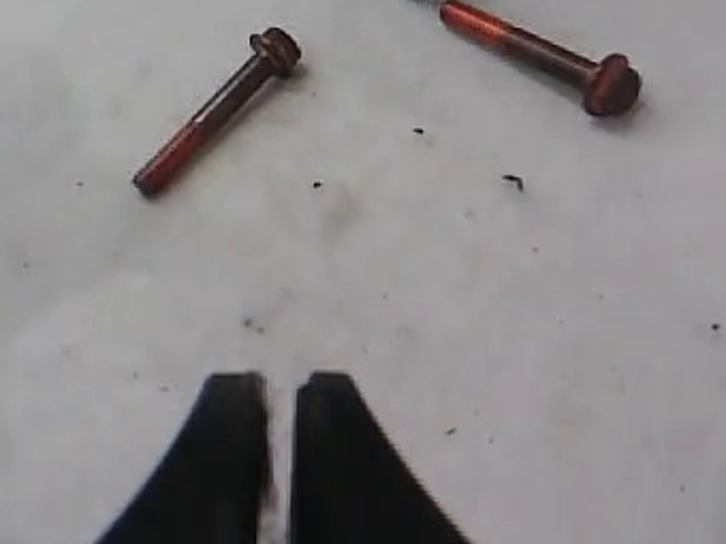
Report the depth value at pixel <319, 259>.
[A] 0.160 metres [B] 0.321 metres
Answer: [B] 0.321 metres
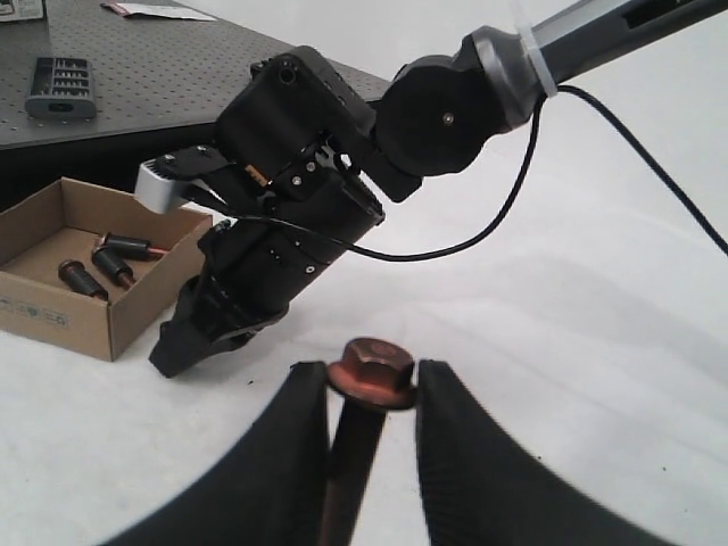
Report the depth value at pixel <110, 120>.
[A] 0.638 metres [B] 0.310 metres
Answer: [A] 0.638 metres
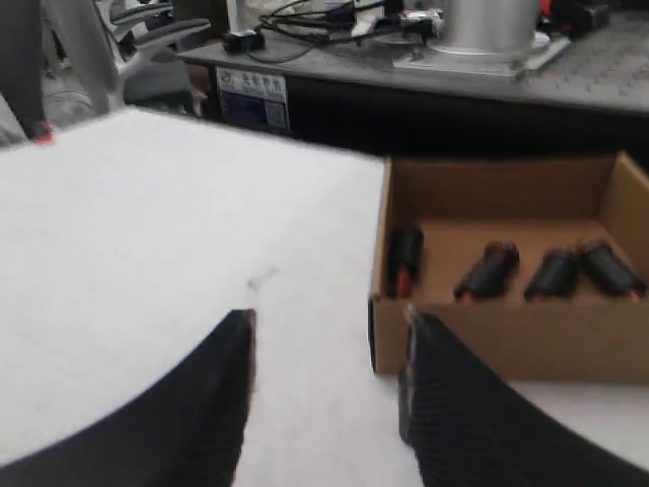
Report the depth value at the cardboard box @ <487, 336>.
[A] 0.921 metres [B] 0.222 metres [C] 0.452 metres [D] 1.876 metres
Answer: [B] 0.222 metres
